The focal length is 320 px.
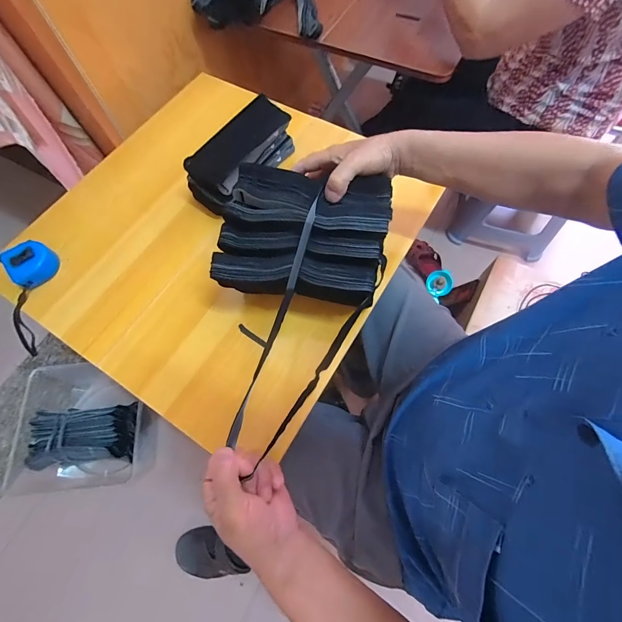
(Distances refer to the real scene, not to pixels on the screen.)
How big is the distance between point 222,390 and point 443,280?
587 millimetres

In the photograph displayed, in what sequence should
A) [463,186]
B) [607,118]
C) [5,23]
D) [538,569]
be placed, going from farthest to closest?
[607,118]
[5,23]
[463,186]
[538,569]

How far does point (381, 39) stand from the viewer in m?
0.729

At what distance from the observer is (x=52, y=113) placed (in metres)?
0.695

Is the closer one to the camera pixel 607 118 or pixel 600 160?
pixel 600 160

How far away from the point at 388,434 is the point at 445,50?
79.3 cm

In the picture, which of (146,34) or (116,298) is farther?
(146,34)

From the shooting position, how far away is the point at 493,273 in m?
0.799

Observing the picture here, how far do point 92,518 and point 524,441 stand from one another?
1065 millimetres

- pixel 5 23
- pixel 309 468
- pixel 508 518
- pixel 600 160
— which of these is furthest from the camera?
pixel 5 23

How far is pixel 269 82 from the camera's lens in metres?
1.059

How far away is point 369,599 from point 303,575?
68mm

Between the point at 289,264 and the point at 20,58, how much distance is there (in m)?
0.688

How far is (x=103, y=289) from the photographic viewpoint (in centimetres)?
51.8

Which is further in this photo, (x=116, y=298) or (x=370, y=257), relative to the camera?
(x=116, y=298)

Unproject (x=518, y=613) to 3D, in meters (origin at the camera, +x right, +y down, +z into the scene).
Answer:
(0.117, 0.171, 0.180)

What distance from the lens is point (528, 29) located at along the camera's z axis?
54.3cm

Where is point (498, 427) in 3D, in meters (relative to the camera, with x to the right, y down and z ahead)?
(0.150, 0.093, 0.257)

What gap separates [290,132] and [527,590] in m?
0.737

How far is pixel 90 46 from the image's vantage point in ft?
1.964

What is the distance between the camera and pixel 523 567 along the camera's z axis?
186 millimetres

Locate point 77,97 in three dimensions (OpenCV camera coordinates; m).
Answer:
(-0.486, -0.443, 0.675)

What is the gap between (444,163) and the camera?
0.399 metres
